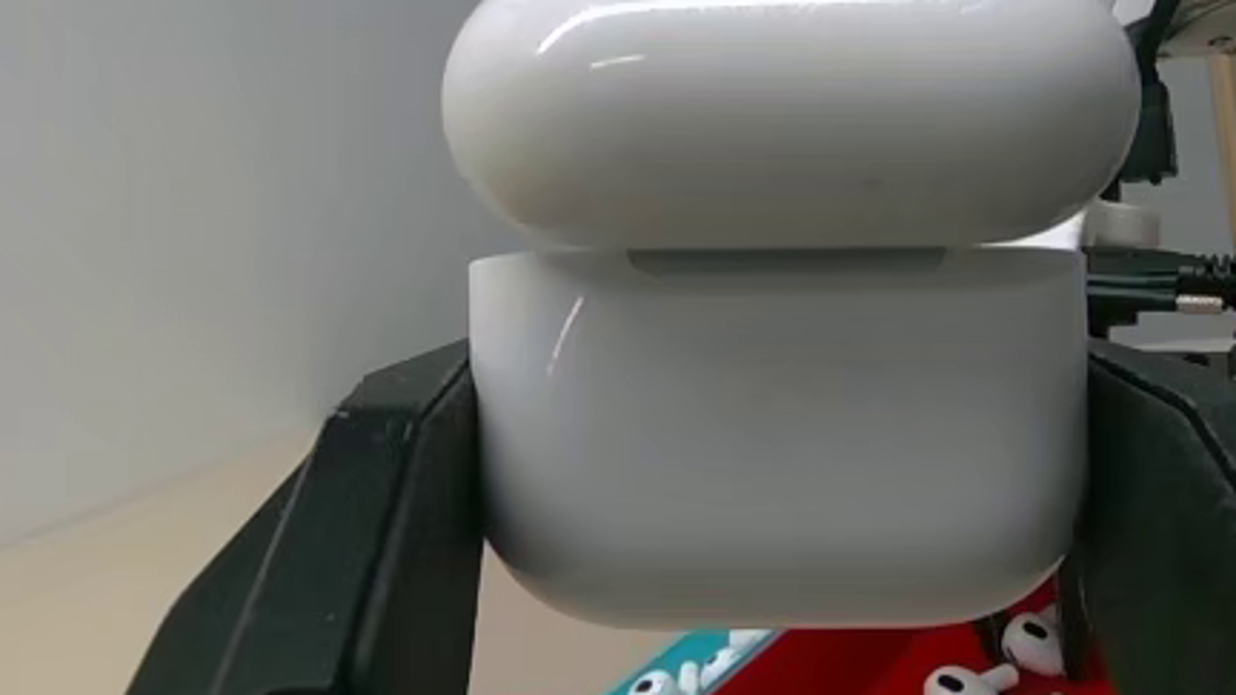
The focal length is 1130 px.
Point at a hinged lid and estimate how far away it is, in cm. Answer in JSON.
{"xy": [793, 101], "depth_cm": 7.4}
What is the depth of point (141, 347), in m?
0.834
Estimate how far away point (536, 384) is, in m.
0.086
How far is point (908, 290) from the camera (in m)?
0.085
